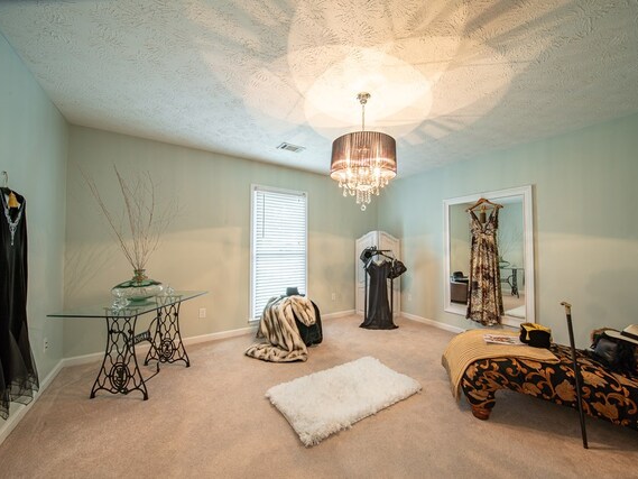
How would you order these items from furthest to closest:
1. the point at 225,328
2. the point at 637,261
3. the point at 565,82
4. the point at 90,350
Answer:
1. the point at 225,328
2. the point at 90,350
3. the point at 637,261
4. the point at 565,82

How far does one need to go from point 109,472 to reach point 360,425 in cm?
151

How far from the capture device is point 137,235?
3.21 metres

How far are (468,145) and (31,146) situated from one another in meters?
4.36

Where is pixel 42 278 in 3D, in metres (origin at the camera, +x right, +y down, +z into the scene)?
(-2.38, 0.34, 2.36)

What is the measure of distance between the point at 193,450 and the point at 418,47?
2.96 m

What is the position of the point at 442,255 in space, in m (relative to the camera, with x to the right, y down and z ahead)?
(2.00, 0.25, 4.02)

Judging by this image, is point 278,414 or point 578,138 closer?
point 278,414

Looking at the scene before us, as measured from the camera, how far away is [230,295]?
3.74m

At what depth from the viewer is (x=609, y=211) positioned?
8.18 feet

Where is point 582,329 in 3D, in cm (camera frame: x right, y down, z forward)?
(285, 97, 261)

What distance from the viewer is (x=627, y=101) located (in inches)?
85.0

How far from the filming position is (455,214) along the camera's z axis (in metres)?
3.90

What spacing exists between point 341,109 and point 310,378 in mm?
2565

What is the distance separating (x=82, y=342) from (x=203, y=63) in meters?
3.14

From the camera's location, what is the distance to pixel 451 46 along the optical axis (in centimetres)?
164

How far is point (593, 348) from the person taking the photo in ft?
6.64

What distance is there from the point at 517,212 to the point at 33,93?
16.6 ft

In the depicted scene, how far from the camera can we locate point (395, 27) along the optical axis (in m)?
1.53

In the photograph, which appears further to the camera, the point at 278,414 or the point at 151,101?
the point at 151,101

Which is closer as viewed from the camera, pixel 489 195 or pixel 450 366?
pixel 450 366

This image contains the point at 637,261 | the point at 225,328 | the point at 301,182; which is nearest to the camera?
the point at 637,261

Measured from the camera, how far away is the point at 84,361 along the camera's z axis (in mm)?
2932
